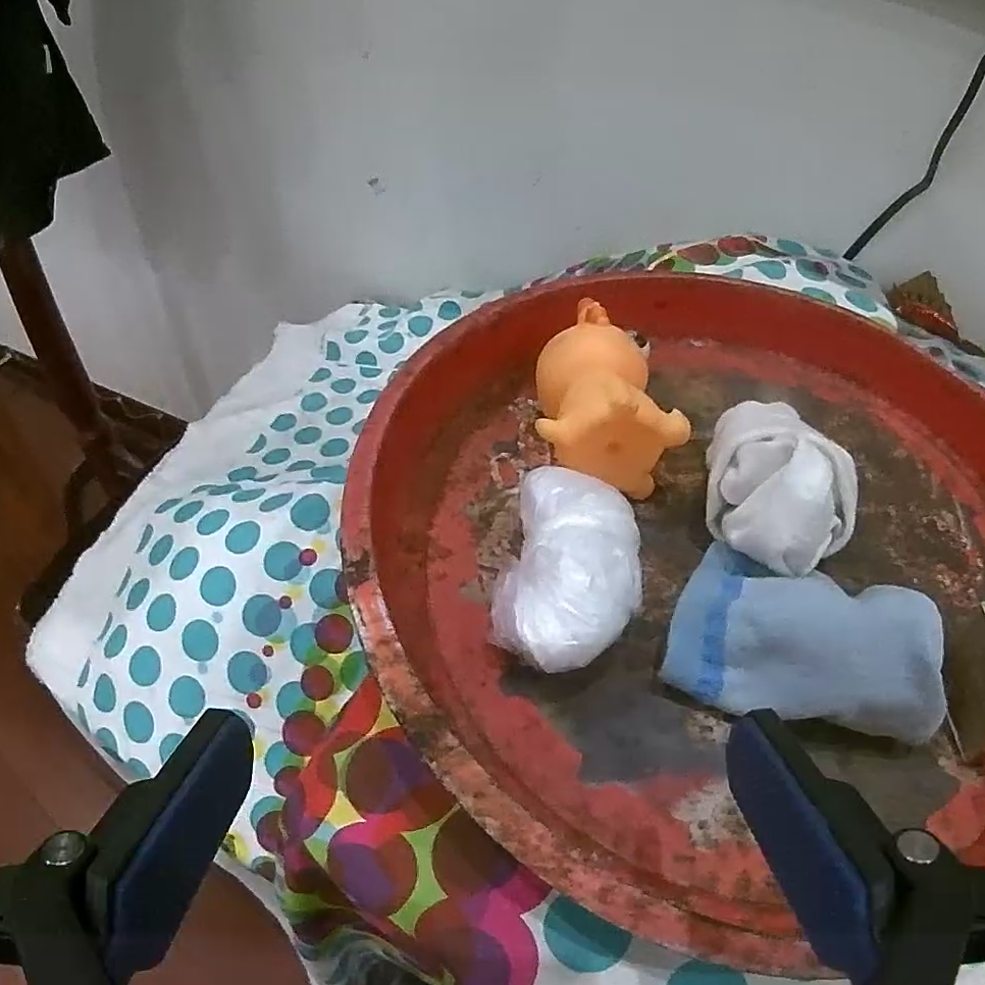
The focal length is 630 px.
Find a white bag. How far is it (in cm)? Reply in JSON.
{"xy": [569, 597], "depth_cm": 17.3}
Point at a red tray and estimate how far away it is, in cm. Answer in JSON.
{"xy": [597, 772], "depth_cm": 17.4}
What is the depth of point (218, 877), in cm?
66.8
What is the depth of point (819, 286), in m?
0.340
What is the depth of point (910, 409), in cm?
28.7
